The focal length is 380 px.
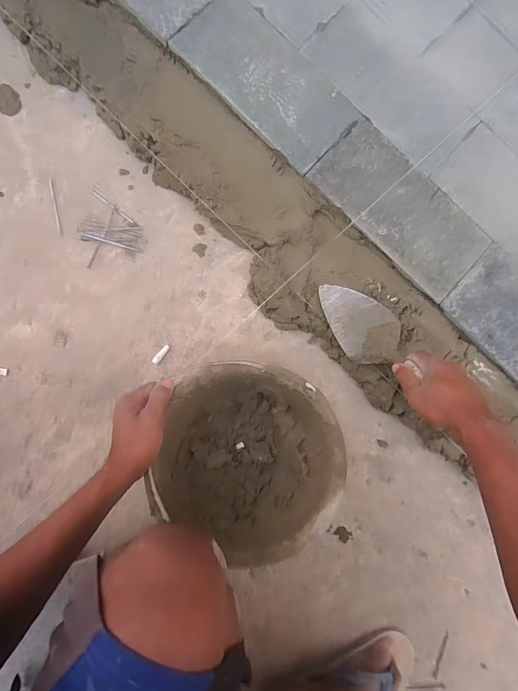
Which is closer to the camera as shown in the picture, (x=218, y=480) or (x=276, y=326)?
(x=218, y=480)

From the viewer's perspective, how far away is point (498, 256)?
63.5 centimetres

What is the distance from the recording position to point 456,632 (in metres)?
0.662

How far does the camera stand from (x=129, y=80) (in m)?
0.612

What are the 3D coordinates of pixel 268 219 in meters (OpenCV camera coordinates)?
(0.016, -0.206, 0.619)

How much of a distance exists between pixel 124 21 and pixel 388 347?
681 millimetres

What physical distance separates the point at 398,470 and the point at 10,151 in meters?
0.860

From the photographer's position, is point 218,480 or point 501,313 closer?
point 218,480

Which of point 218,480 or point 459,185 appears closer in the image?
point 218,480

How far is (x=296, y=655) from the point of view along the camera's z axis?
0.620 metres

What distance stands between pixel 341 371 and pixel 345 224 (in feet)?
0.817

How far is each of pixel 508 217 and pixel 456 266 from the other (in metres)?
0.134

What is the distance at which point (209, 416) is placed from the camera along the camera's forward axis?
0.597 meters

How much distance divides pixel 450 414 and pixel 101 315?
1.761ft

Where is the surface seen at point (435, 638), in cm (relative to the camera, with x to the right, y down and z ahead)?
(30.5, 50.6, 65.1)

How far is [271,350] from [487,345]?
358mm

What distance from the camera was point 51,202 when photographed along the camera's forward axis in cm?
63.1

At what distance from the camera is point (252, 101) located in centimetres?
60.9

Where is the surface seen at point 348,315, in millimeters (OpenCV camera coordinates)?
(141, -48, 594)

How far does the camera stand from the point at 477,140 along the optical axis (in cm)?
65.1

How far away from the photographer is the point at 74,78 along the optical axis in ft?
2.051
